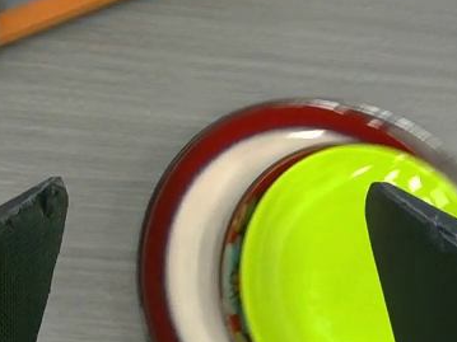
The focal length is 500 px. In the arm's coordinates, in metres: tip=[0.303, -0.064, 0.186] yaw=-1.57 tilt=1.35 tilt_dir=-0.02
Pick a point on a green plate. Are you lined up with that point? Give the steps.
Green plate: pixel (315, 309)
Going straight down, the gripper lands at: (200, 282)
Offset right in the image ≈ 0.056 m
Offset up in the image ≈ -0.018 m
Image right, in the arm's axes = (cos(yaw), sin(yaw)) = (cos(-1.57), sin(-1.57)) = (0.001, -1.000)
Image up, in the arm's axes = (-sin(yaw), cos(yaw)) = (1.000, 0.001)
Move = offset right × image right + offset up × image up = 0.056 × (0.001, -1.000) + (-0.018) × (1.000, 0.001) = (-0.018, -0.056) m
Target = tip + move = (0.303, -0.064) + (-0.018, -0.056) = (0.285, -0.120) m
Distance to move = √((-0.018)² + (-0.056)²) = 0.059 m
Lined up (within 0.02 m)? 0.059 ≥ 0.02, so no
